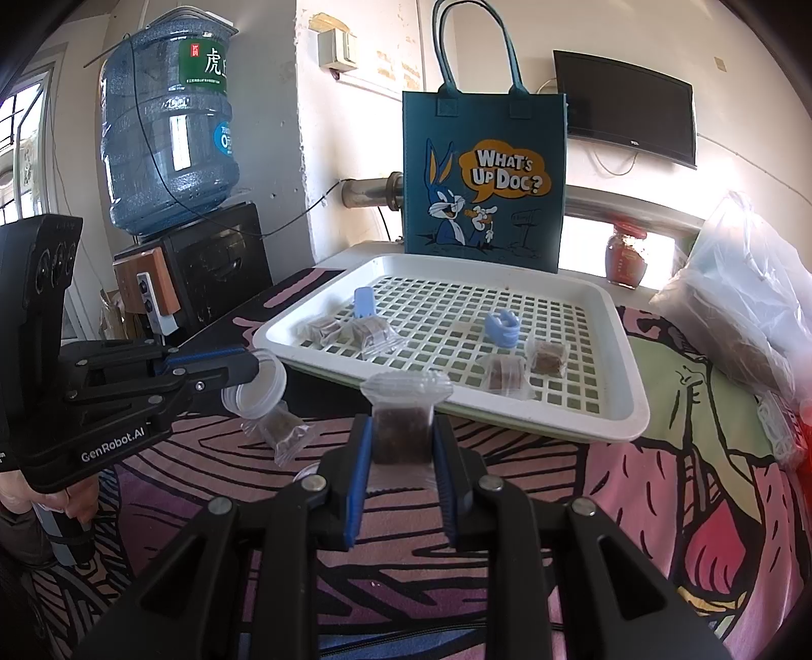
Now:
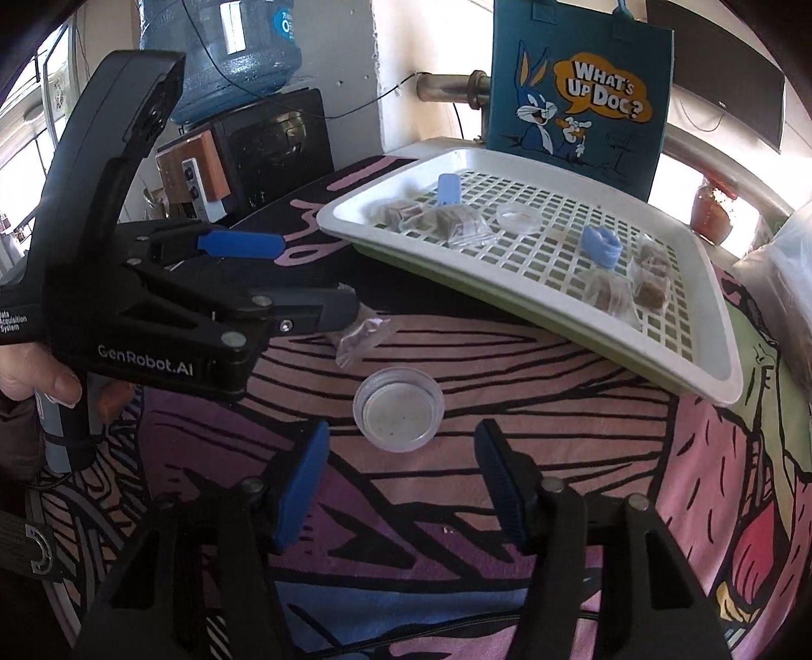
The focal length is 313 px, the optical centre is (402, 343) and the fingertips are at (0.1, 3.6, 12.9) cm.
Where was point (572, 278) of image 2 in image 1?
[473, 365]
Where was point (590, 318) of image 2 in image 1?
[480, 402]
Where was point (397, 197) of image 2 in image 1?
[320, 314]
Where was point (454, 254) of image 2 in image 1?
[366, 364]
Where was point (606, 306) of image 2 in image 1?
[500, 385]
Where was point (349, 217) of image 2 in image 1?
[279, 338]
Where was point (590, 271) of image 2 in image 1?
[489, 355]
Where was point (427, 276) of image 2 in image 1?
[345, 384]
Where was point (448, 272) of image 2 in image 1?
[360, 382]
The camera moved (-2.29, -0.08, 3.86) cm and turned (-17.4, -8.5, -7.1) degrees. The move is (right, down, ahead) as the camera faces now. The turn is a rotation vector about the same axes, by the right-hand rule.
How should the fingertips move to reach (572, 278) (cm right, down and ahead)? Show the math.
Same point in image 1: (473, 365)
Lens distortion: too large to triangulate
Depth by eye ≈ 18.5 cm
Right of the camera ≈ 11.5 cm
Down from the camera ≈ -4.4 cm
Offset = (right, down, depth) - fingertips = (11.5, -4.4, 18.5) - (0.1, 3.6, 12.9) = (11.4, -8.0, 5.6) cm
If I closed now, would that point be between the fingertips? no
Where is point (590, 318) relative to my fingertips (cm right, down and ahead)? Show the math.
Same point in image 1: (480, 402)
Lens distortion: too large to triangulate
Depth by eye ≈ 12.8 cm
Right of the camera ≈ 8.9 cm
Down from the camera ≈ -1.2 cm
Offset = (right, down, depth) - fingertips = (8.9, -1.2, 12.8) - (0.1, 3.6, 12.9) = (8.8, -4.8, -0.1) cm
If I closed now, would that point be between the fingertips? no
